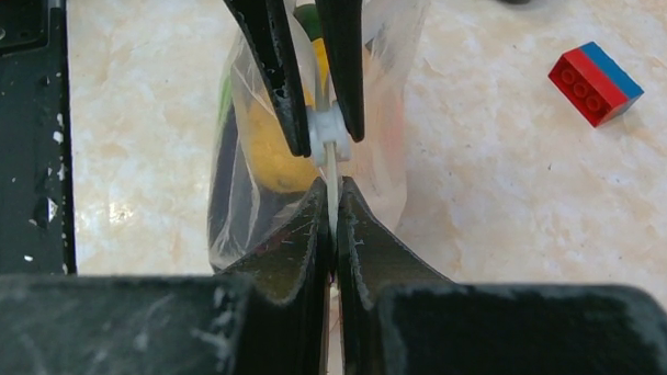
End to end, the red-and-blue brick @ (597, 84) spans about 7 centimetres.
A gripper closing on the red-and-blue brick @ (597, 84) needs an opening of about 5 centimetres.
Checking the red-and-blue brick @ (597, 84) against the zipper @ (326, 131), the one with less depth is the zipper.
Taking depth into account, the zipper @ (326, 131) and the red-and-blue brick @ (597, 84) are 36 centimetres apart.
